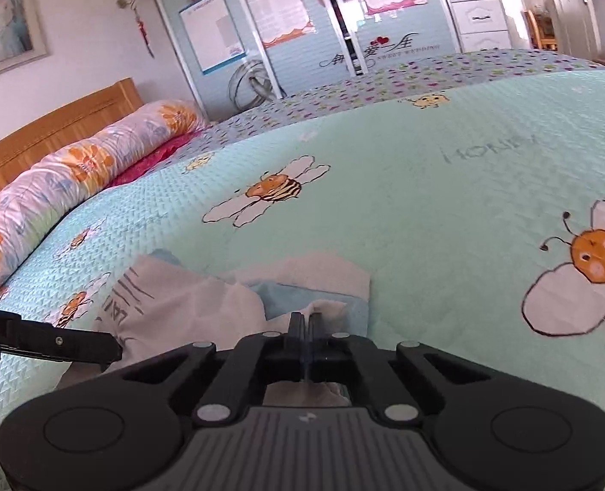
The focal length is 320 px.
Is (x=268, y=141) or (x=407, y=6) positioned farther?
(x=407, y=6)

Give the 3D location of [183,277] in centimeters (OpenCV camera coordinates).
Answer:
(-8.1, 2.2, 20.8)

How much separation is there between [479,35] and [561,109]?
1.90 meters

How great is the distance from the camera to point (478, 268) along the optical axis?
0.17 meters

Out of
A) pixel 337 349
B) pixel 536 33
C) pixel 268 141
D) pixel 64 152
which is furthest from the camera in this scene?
pixel 536 33

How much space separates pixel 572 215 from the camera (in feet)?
0.56

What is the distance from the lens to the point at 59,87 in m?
1.25

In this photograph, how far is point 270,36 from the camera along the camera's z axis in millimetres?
1998

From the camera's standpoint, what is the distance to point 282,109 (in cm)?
112.0

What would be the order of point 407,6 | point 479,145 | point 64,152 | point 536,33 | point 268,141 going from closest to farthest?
point 479,145 → point 268,141 → point 64,152 → point 407,6 → point 536,33

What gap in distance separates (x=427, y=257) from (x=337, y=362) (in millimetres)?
135

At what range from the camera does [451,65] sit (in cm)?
86.7

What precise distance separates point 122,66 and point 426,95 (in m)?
2.04

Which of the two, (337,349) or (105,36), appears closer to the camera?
(337,349)

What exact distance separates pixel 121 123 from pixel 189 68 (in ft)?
4.88

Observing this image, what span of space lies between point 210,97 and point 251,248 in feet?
8.31

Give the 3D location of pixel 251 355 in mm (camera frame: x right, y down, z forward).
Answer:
(-14, 30, 84)

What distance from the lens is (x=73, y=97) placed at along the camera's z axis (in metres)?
1.35

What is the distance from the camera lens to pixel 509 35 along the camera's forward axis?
1467 millimetres

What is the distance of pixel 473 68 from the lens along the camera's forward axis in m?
0.75

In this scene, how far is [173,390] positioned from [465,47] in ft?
7.83

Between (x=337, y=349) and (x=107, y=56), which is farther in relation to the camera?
(x=107, y=56)

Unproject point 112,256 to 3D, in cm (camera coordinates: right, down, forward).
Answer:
(-31.1, 1.9, 45.6)
